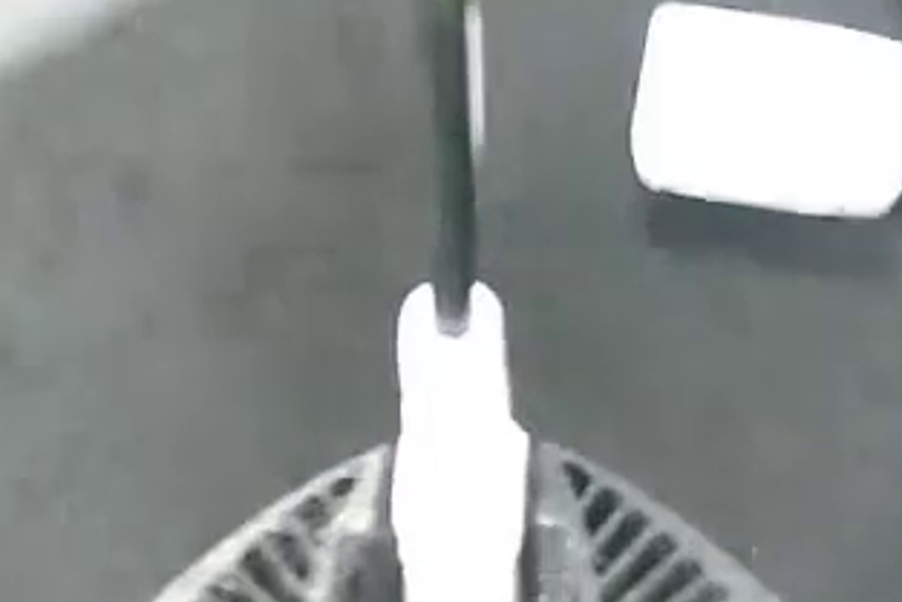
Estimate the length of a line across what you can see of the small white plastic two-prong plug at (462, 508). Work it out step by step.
Actual size: about 1.3 cm
Endpoints: (390, 508), (525, 508)
Size in the image = 525 - 390 = 135 px
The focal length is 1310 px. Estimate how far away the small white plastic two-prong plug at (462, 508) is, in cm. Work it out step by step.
Distance from the camera = focal length * actual size / size in the image = 1310 * 1.3 / 135 = 12.6 cm
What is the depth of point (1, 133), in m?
0.27
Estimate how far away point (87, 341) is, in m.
0.26
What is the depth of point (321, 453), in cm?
25.2
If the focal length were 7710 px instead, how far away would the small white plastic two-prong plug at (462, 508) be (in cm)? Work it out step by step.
Distance from the camera = focal length * actual size / size in the image = 7710 * 1.3 / 135 = 74.2 cm
